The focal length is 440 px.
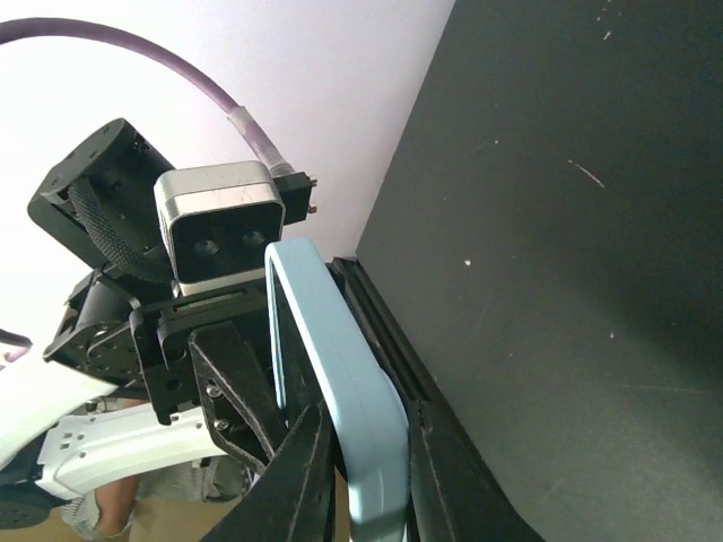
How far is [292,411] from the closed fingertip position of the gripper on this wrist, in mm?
69

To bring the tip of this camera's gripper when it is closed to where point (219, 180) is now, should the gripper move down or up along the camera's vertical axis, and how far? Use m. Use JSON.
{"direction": "up", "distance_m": 0.066}

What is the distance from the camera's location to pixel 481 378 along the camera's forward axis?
1.180 feet

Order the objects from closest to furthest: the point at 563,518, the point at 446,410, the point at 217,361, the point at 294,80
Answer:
the point at 217,361, the point at 563,518, the point at 446,410, the point at 294,80

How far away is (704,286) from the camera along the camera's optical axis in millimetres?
224

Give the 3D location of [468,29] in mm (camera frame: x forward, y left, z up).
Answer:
(491, -125, 272)

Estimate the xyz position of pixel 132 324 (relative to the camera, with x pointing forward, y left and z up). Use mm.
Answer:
(189, 96, -22)

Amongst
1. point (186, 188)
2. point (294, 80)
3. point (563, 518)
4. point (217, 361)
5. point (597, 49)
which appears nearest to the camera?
point (186, 188)

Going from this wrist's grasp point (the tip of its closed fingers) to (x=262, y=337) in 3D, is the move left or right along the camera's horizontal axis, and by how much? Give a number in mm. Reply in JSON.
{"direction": "left", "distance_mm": 43}

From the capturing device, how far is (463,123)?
0.460m

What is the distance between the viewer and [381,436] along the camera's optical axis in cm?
7.5

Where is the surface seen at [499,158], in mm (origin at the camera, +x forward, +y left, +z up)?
(395, -128, 102)

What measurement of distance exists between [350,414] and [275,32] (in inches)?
22.93

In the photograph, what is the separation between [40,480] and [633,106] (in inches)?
21.71

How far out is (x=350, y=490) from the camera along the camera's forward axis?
0.248 ft

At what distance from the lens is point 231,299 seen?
0.645ft

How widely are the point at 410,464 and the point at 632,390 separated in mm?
229

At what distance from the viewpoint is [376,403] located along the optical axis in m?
0.079

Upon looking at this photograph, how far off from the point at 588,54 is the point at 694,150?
12.7cm

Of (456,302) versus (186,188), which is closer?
(186,188)

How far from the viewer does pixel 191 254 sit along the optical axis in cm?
16.4

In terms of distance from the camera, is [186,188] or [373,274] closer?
[186,188]

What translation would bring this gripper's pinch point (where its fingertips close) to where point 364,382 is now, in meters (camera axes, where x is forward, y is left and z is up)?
(-0.014, 0.001, 0.013)

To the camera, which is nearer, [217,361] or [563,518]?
[217,361]

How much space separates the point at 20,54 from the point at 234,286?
1.593ft

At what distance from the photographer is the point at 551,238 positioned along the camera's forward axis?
0.322 meters

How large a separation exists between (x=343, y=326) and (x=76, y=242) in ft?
0.706
